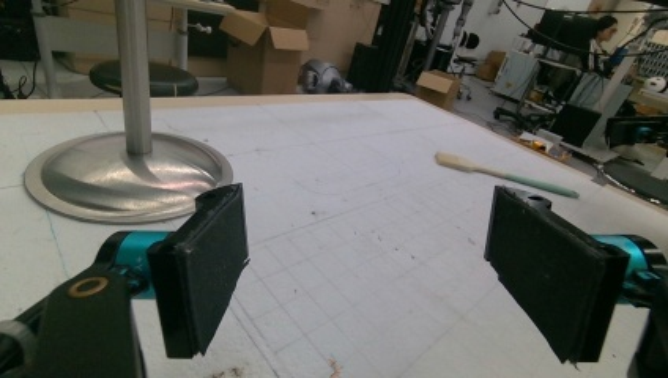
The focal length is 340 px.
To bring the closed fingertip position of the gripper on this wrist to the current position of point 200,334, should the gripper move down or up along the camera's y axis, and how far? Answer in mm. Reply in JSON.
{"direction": "down", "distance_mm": 23}

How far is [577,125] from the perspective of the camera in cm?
304.2

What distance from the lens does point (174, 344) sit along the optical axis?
0.228 ft

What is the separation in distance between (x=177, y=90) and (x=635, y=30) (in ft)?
13.226

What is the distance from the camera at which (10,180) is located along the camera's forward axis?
0.246 meters

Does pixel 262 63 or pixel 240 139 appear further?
pixel 262 63

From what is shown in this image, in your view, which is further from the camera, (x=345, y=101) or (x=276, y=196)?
(x=345, y=101)

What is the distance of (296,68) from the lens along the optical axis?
233.9cm

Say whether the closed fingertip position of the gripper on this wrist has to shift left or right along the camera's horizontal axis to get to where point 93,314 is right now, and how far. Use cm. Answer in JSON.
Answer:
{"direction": "left", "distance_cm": 4.7}

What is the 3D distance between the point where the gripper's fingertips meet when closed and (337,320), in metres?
0.117

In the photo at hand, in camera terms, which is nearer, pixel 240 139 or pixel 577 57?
pixel 240 139

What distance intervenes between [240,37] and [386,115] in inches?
76.95

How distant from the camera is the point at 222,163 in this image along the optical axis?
330mm

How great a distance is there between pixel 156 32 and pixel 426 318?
6.556ft

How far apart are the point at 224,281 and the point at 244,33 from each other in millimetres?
2384

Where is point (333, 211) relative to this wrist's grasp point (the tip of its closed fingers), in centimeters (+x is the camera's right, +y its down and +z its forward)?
(-1.0, 1.3, 19.0)

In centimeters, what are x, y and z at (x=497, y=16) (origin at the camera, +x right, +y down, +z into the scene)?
(206.4, -218.4, 430.3)

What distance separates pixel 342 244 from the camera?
268mm

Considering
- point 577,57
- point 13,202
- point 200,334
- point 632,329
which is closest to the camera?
point 200,334

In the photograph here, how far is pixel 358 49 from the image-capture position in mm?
3212

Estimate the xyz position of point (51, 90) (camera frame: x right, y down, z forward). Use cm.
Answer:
(-127.9, -44.4, 153.2)

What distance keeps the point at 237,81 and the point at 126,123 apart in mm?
2413

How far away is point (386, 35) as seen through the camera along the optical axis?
1488 millimetres

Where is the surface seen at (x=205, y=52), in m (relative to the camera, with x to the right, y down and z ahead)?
(-0.953, -1.007, 2.522)

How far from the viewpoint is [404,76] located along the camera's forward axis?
12.057 ft

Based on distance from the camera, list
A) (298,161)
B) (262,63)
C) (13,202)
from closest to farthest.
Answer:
(13,202) → (298,161) → (262,63)

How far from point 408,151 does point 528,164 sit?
0.735 feet
